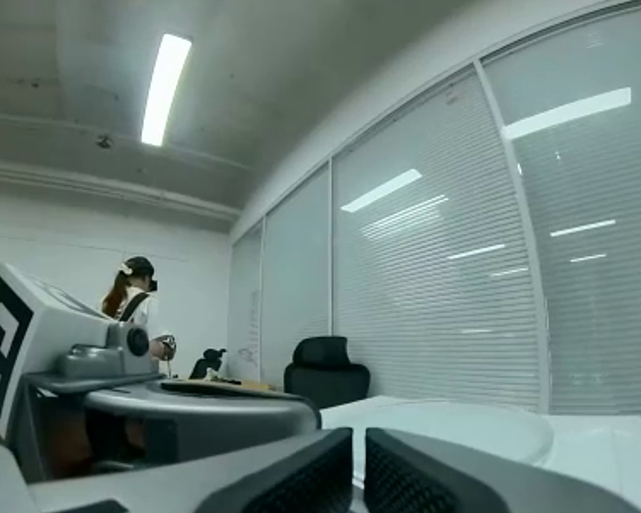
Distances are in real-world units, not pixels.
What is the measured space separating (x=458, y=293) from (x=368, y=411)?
682 mm

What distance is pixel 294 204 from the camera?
208.7 centimetres

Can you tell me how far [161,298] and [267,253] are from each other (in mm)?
1509

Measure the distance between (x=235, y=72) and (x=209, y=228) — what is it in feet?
6.063

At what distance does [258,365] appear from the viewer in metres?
2.179

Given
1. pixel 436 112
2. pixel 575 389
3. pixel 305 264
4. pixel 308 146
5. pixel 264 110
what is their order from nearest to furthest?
1. pixel 575 389
2. pixel 436 112
3. pixel 305 264
4. pixel 308 146
5. pixel 264 110

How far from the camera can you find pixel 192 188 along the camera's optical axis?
3152 millimetres

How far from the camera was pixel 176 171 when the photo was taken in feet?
10.097

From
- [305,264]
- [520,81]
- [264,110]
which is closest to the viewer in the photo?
[520,81]

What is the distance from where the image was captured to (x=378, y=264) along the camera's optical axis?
1.234 m

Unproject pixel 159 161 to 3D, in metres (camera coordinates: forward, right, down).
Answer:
(2.974, -1.965, -1.187)

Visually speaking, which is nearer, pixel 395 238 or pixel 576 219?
pixel 576 219

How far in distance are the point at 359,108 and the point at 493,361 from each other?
1.647 meters

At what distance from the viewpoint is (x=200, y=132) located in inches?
111.47

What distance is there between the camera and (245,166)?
293.6cm

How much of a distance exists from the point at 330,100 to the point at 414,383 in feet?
6.787

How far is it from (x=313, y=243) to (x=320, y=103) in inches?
49.13

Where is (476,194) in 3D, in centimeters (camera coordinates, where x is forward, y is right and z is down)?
(88.2, 58.4, -25.8)

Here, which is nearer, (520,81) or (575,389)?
(575,389)

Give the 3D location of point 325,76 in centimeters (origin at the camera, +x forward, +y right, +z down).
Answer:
(209.7, 0.0, -157.6)

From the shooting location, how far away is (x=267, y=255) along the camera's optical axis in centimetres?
235.2

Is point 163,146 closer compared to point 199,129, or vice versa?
point 163,146

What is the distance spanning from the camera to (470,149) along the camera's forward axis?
932mm
